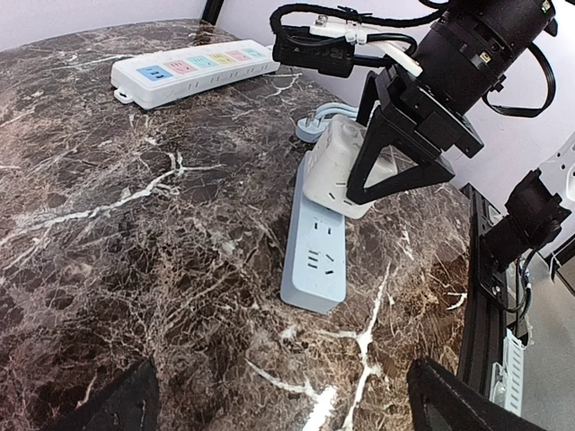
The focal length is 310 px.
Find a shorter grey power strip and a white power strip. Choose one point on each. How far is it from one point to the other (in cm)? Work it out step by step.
Shorter grey power strip: pixel (314, 265), depth ≈ 22.4 cm
White power strip: pixel (153, 80), depth ≈ 29.7 cm
Difference across the image ≈ 24.9 cm
Depth difference = 29.7 - 22.4 = 7.3 cm
Straight-line distance = √(difference across the image² + depth difference²) = √(24.9² + 7.3²) = 25.9 cm
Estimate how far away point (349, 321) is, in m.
0.237
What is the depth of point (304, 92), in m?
0.501
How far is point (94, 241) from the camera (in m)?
0.193
